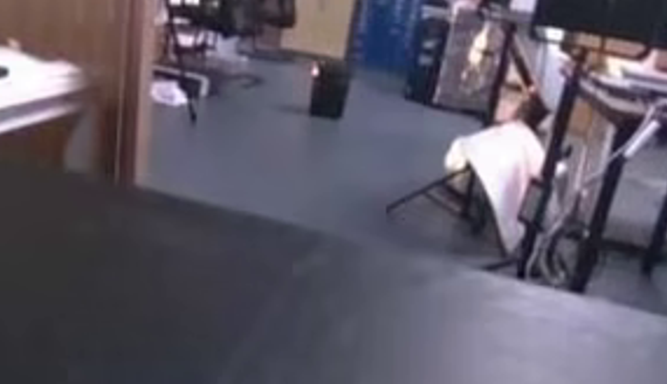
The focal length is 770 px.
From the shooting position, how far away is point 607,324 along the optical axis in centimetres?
59.5

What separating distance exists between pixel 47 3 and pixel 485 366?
1319 mm

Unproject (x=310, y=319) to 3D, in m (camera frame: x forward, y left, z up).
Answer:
(0.507, 0.017, -0.084)

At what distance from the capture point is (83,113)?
1266 millimetres

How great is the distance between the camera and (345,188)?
3.76 meters

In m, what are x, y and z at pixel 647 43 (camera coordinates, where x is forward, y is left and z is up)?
(2.069, -0.767, 0.365)

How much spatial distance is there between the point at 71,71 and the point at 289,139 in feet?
11.04

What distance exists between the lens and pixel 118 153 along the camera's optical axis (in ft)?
4.13

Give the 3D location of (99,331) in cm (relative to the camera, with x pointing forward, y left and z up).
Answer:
(43.9, 13.9, -8.2)

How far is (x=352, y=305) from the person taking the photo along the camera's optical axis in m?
0.54

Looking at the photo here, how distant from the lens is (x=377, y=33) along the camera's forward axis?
740.3 centimetres

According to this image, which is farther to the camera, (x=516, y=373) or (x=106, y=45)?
(x=106, y=45)

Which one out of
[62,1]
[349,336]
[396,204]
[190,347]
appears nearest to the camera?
[190,347]

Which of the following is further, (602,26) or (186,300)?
(602,26)

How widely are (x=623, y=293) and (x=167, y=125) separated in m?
2.53

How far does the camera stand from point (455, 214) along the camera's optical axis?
3.67 m

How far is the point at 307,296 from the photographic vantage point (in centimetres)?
54.2

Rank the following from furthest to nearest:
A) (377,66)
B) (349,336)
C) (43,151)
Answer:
(377,66), (43,151), (349,336)

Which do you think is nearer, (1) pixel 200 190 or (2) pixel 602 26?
(2) pixel 602 26

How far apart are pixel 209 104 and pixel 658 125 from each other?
11.364 ft

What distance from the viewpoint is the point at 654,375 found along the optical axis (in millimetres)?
528

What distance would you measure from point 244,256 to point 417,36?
646.3 cm

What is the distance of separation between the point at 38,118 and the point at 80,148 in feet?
0.63
